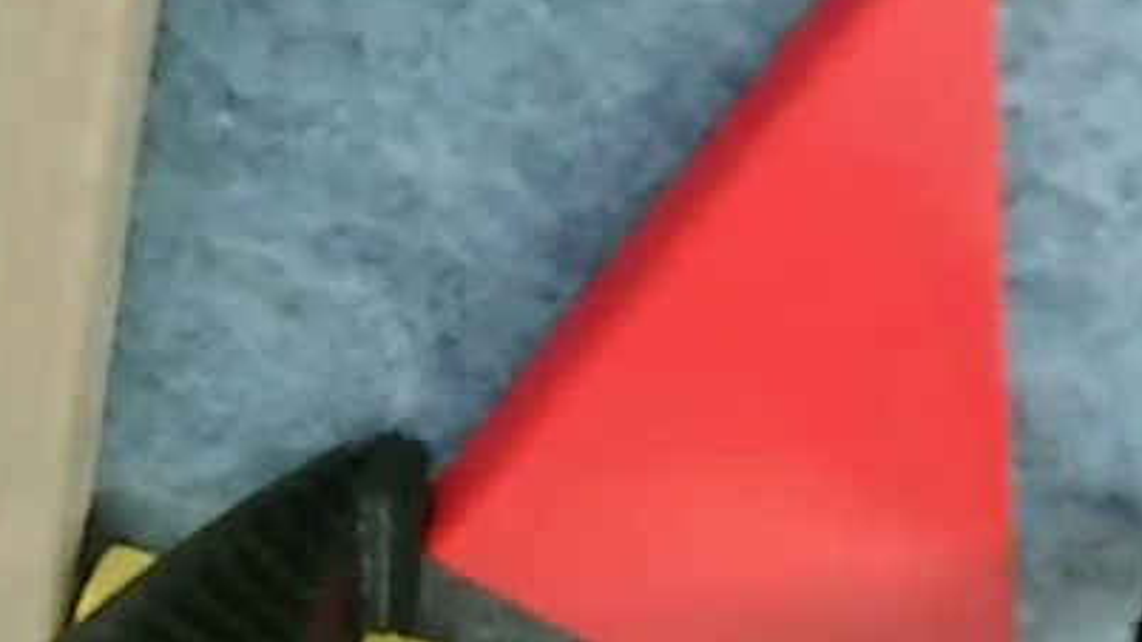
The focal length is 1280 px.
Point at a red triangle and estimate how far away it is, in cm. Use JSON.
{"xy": [740, 481], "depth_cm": 10.3}
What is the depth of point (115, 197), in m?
0.099
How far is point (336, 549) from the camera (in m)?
0.101
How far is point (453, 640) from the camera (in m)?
0.124
